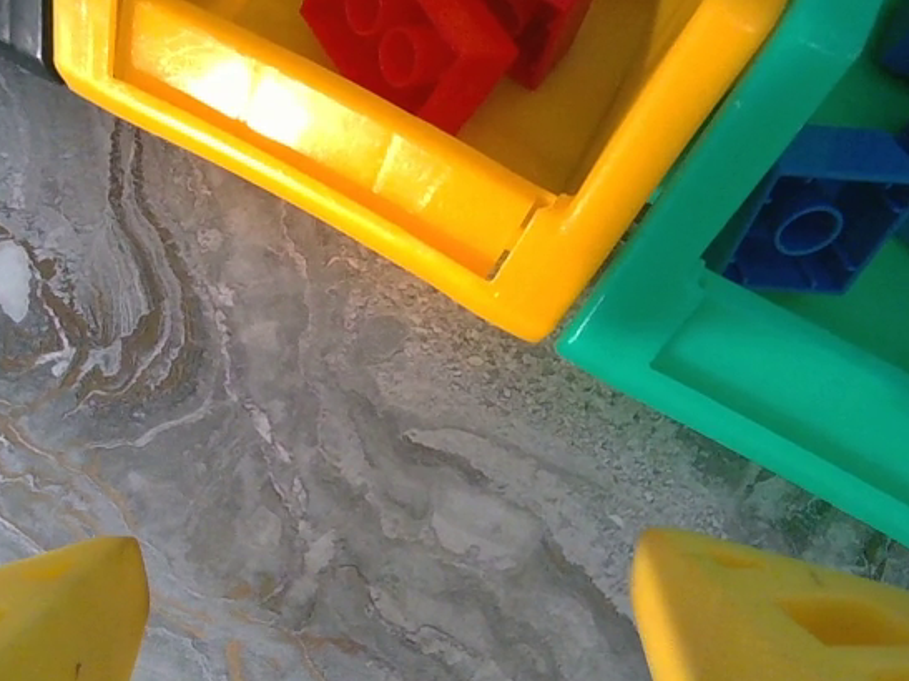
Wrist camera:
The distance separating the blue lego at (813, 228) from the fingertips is 12 centimeters.
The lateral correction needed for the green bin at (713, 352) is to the right.
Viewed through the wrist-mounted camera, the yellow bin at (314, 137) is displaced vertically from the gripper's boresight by 5 centimeters up.
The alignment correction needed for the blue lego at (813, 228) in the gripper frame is 9 centimeters right and 3 centimeters up.
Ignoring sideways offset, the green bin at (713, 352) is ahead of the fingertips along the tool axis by 3 centimeters.
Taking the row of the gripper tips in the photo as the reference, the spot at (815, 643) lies below it.
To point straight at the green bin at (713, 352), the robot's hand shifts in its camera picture up.
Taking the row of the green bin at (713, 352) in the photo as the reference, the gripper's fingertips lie below it.
